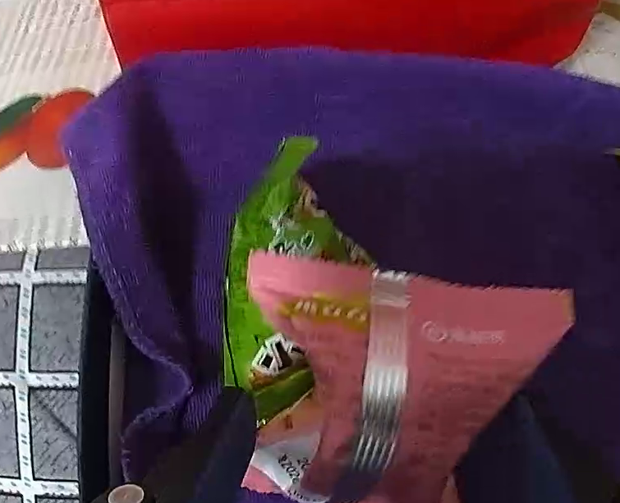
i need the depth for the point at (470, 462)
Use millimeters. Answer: It's 155 mm away.
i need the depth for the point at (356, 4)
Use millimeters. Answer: It's 188 mm away.
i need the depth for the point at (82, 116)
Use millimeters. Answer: It's 173 mm away.
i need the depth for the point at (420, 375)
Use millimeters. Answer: It's 108 mm away.
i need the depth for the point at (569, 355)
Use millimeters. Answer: It's 172 mm away.
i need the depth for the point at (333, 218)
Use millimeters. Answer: It's 192 mm away.
